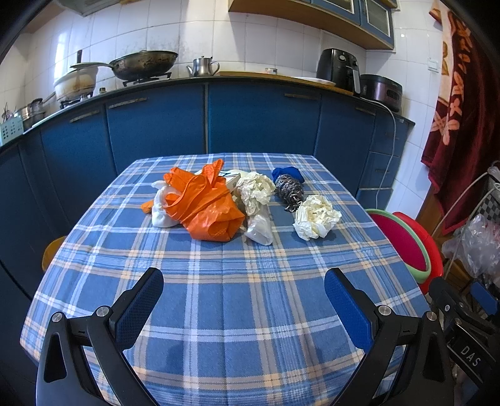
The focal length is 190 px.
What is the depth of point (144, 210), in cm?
28.8
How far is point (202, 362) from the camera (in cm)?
12.7
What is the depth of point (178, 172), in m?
0.25
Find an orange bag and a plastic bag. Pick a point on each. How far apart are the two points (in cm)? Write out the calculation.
Orange bag: pixel (205, 209), depth ≈ 22.6 cm
Plastic bag: pixel (316, 217), depth ≈ 25.0 cm
Gap across the image ≈ 14.4 cm
Depth gap = 25.0 - 22.6 = 2.4 cm
Total distance = √(gap across the image² + depth gap²) = √(14.4² + 2.4²) = 14.6 cm
